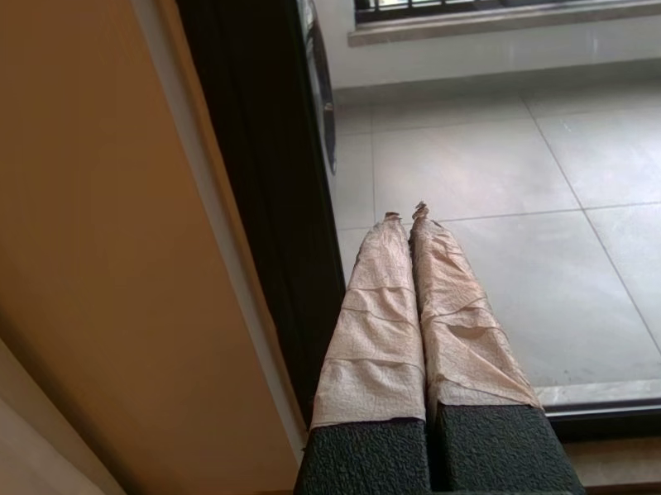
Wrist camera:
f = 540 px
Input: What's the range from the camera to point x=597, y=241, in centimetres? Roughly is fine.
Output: ~134 centimetres
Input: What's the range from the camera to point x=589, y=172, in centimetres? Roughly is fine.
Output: ~154 centimetres
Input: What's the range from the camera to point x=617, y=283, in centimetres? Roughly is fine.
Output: ~123 centimetres
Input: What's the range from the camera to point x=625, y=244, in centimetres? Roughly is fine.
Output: ~132 centimetres
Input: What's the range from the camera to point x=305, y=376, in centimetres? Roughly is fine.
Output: ~85 centimetres
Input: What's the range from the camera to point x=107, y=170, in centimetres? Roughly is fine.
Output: ~49 centimetres
